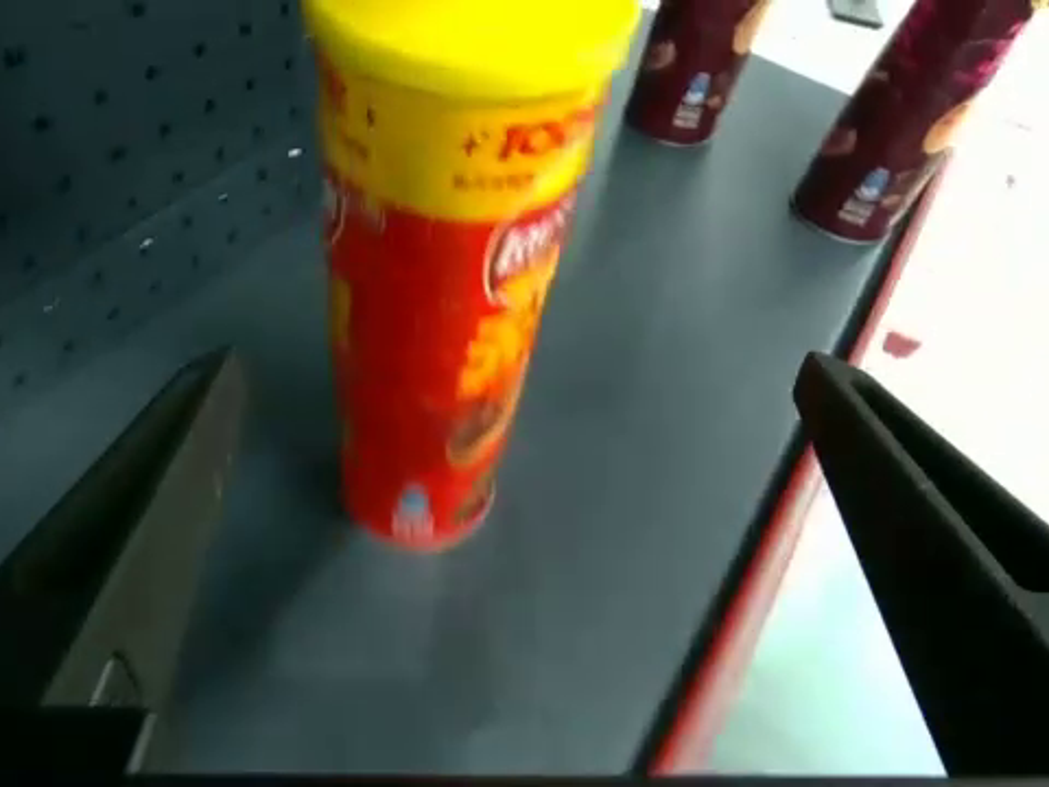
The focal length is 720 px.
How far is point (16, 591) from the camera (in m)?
0.075
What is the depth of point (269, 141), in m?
0.349
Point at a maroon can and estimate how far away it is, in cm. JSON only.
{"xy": [932, 73], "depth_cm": 36.8}
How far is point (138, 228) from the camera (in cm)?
30.9
